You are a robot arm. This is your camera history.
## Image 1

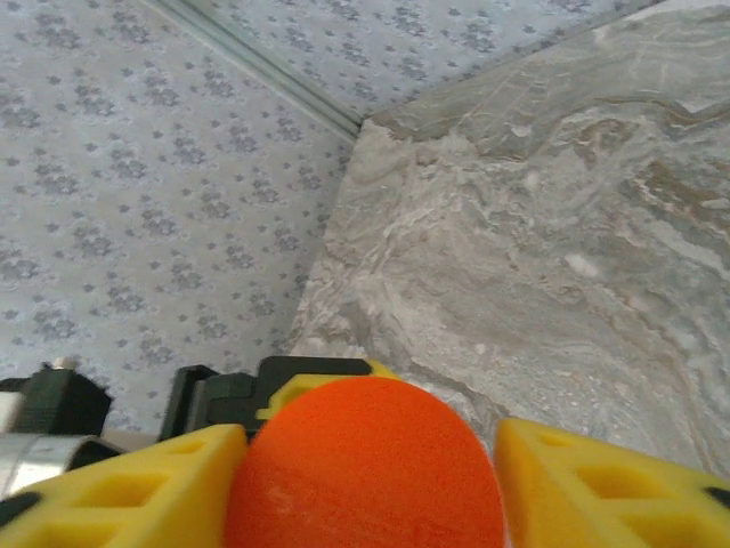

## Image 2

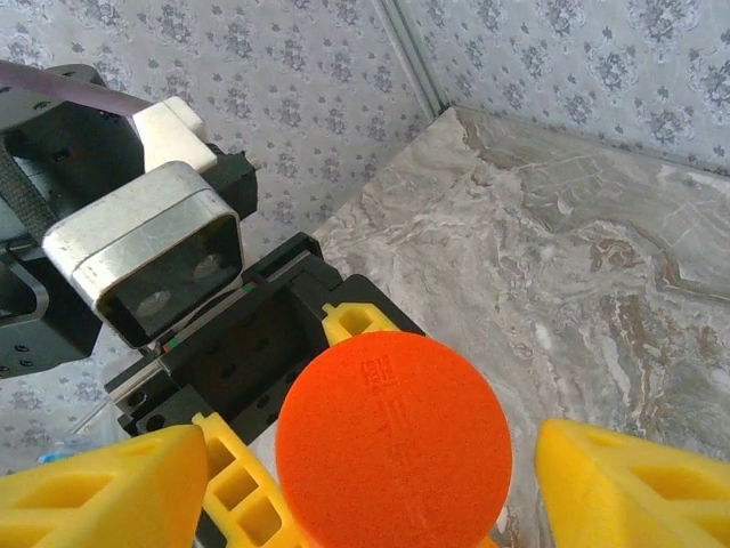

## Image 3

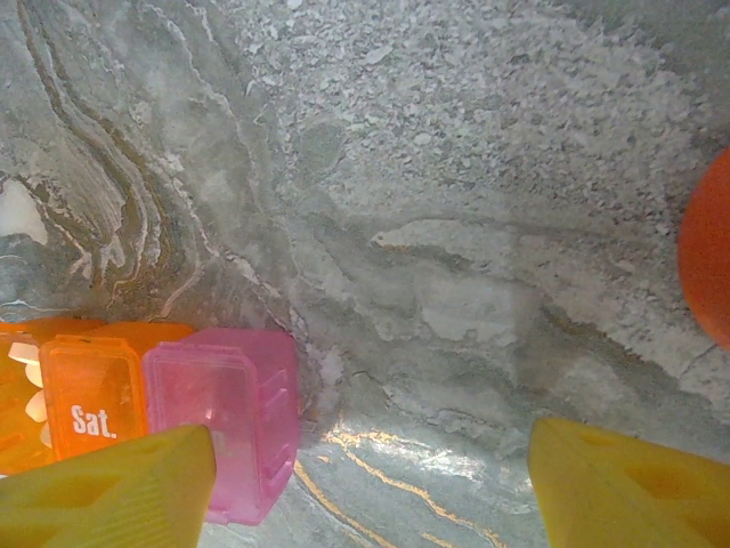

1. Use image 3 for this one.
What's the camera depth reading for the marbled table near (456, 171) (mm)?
Approximately 94 mm.
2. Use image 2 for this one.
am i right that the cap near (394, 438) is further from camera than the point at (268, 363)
no
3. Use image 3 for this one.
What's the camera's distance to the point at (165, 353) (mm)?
Looks like 93 mm.
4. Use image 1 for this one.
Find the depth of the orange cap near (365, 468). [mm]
I'd say 79 mm.
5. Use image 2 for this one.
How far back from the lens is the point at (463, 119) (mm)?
Close to 766 mm.
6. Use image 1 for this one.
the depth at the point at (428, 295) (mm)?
Looks like 490 mm.
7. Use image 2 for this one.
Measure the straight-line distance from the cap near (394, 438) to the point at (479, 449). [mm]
Estimated: 17 mm.
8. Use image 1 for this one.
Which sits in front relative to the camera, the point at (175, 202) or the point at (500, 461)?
The nearer one is the point at (500, 461).
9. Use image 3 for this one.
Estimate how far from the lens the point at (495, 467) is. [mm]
About 102 mm from the camera.
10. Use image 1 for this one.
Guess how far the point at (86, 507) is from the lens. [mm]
Its depth is about 60 mm.
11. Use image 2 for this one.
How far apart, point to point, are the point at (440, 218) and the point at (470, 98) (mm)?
About 274 mm apart.
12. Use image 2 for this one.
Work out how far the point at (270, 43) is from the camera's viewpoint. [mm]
Maybe 674 mm.
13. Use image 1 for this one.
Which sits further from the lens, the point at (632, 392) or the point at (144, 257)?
The point at (144, 257) is the farther one.
